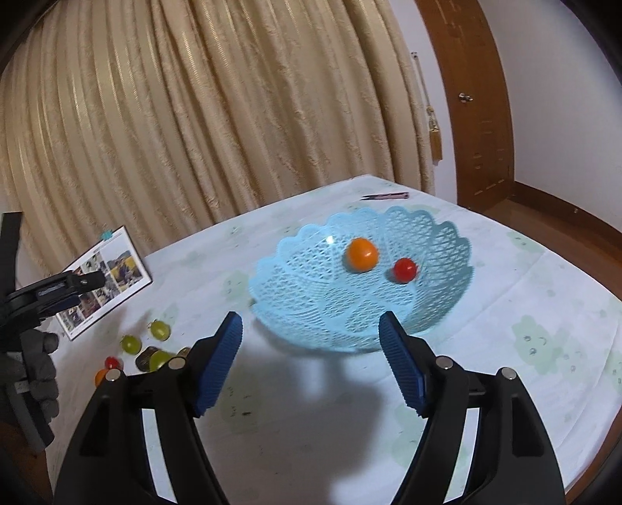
camera-to-pixel x=125, y=122 distance (cm):
61
depth to pixel x=407, y=276 (cm):
23
pixel x=437, y=149 to pixel x=407, y=276 dist (cm):
129
pixel x=147, y=97 depth (from camera) (cm):
56
depth at pixel x=307, y=163 (cm):
88
